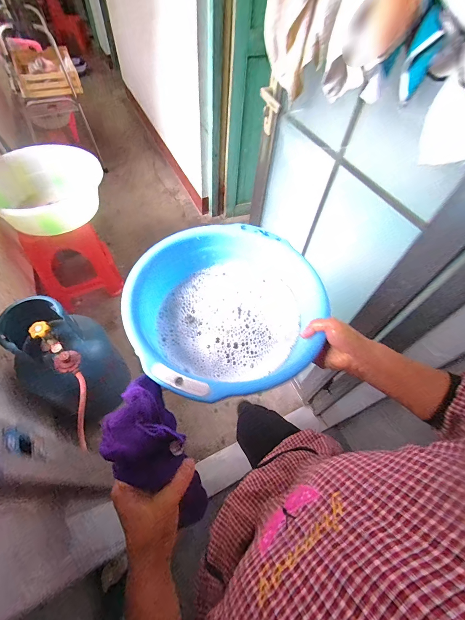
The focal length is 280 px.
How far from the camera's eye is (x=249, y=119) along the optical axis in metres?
1.361

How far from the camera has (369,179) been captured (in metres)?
0.601

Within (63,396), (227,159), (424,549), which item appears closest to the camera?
(424,549)

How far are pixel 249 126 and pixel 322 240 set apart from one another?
0.939 metres

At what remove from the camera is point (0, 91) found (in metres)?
1.933

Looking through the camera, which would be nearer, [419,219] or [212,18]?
[419,219]

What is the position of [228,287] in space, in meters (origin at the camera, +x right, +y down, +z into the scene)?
(-0.009, -0.044, 0.557)

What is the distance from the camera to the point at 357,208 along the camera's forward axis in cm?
65.6

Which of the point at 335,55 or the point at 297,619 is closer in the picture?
the point at 297,619

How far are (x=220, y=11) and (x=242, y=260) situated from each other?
1.083 meters

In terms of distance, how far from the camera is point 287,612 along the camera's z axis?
0.569ft

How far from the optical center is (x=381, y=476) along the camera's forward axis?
0.715 ft

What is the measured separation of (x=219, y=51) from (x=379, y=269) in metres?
1.123

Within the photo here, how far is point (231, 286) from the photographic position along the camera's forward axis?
55.9cm

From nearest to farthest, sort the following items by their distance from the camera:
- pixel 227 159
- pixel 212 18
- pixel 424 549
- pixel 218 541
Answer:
pixel 424 549 < pixel 218 541 < pixel 212 18 < pixel 227 159

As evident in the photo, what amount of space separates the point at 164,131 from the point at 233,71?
3.092 ft

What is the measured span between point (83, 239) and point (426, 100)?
4.606ft

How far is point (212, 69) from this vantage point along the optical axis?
3.851ft

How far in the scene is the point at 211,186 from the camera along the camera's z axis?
1738mm

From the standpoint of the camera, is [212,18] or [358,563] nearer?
[358,563]

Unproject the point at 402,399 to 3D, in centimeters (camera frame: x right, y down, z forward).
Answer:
(23.3, 12.4, 38.2)

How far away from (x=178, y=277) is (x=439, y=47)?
0.502m

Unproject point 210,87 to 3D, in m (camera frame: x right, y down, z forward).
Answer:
(-0.099, -0.993, 1.236)
